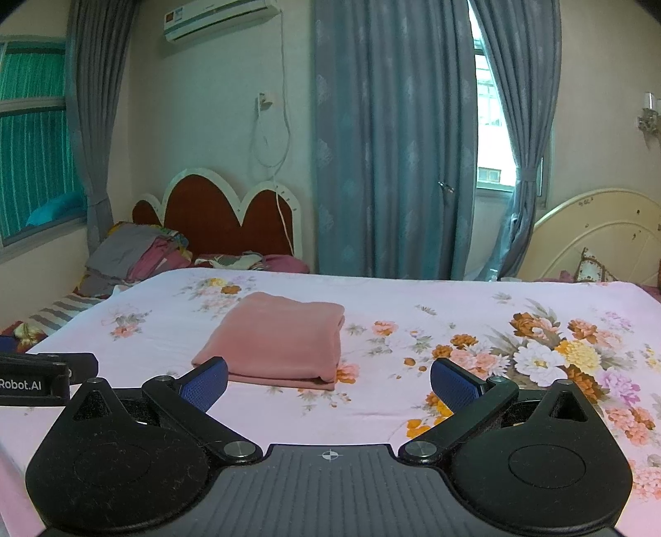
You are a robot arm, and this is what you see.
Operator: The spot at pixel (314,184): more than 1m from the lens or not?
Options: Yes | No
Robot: Yes
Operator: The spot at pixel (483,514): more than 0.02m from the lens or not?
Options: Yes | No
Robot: Yes
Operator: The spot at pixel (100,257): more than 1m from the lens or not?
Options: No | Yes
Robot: Yes
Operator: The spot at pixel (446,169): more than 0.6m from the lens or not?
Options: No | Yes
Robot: Yes
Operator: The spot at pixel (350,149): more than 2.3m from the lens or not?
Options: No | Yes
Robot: No
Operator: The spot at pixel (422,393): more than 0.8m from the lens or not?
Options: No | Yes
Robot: No
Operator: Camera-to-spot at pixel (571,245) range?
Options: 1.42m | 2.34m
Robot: 1.42m
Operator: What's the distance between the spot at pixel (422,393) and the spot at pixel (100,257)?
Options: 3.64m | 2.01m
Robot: 2.01m
